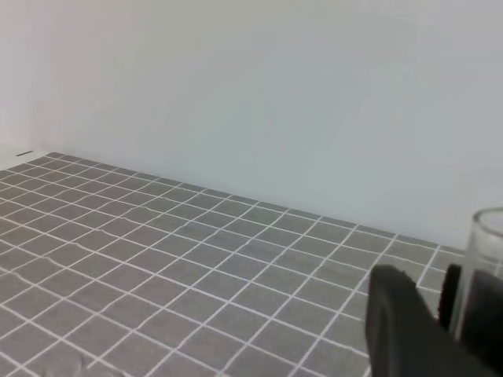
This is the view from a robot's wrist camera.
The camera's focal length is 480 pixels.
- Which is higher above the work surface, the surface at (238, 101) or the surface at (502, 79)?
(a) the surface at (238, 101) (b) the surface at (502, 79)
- b
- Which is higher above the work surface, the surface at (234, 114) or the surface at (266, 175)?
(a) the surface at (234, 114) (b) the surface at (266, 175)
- a
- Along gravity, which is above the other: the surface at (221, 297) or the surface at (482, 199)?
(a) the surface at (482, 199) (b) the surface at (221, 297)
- a
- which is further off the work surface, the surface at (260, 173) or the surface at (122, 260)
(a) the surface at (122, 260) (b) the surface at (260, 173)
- b
